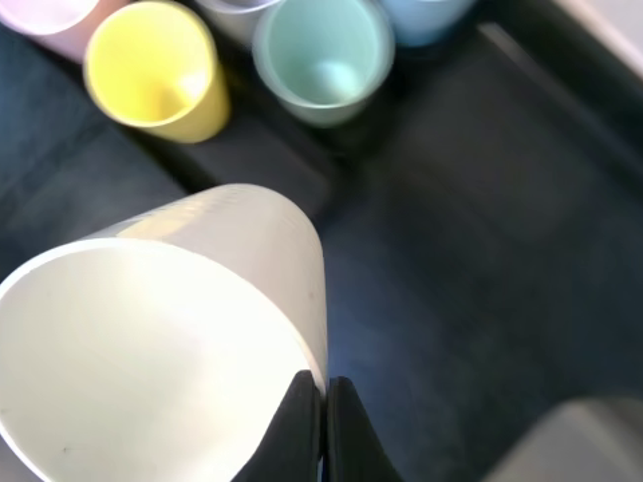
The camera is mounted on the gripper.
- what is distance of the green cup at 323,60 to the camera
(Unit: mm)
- 328 millimeters.
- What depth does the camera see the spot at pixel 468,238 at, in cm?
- 33.1 centimeters.
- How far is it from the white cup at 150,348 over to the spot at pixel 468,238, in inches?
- 10.3 inches.
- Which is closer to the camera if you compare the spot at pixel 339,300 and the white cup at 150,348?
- The white cup at 150,348.
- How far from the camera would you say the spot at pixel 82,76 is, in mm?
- 347 millimeters.
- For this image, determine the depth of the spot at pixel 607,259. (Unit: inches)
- 12.8 inches.
